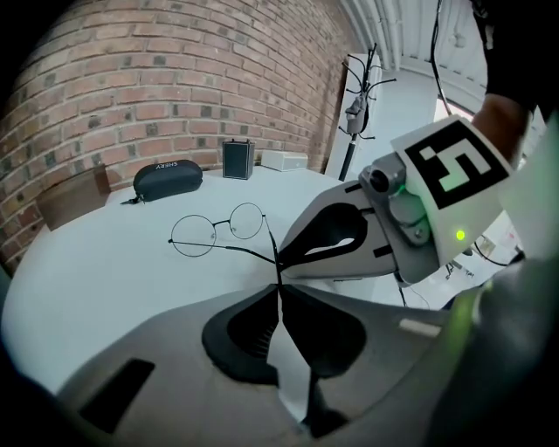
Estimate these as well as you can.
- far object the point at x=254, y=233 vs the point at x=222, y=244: the point at x=254, y=233
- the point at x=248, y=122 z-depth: 20.4 in
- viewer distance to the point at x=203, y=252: 6.1 in
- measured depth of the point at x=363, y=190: 4.2 in
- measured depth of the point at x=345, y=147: 41.2 in
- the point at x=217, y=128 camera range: 17.1 in
